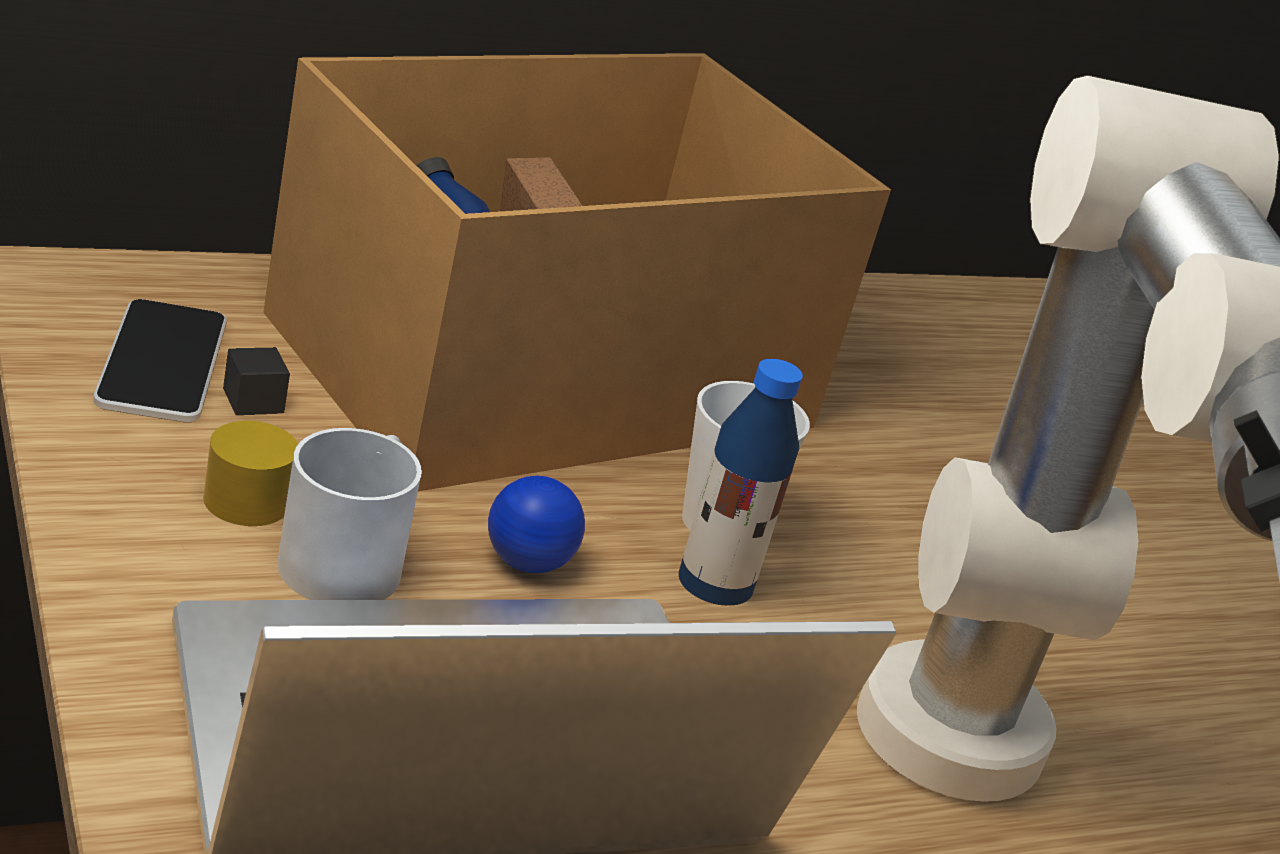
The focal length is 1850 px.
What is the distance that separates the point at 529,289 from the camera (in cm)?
127.9

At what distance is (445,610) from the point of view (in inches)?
47.16

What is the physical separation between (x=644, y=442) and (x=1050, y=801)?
0.422 m

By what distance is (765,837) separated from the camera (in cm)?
110.2

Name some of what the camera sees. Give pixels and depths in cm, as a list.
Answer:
- ball [536,524]: 123.3 cm
- bottle [744,490]: 124.4 cm

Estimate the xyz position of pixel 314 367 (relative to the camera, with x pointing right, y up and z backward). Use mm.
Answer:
(-251, 46, -1426)

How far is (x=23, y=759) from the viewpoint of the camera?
2.090m

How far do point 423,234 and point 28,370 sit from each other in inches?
12.75

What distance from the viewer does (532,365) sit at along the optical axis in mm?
1320

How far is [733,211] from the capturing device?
1346mm

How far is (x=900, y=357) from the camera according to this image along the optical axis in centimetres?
168.3

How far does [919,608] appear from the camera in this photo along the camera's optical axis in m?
1.345

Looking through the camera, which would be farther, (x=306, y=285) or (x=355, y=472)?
(x=306, y=285)

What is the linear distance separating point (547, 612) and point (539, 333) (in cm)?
20.8

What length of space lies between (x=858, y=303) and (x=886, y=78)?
34.8 centimetres

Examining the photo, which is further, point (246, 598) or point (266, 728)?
point (246, 598)

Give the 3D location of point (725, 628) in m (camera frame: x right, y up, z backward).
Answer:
(0.043, -0.101, -0.923)

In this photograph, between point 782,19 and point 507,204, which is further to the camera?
point 782,19
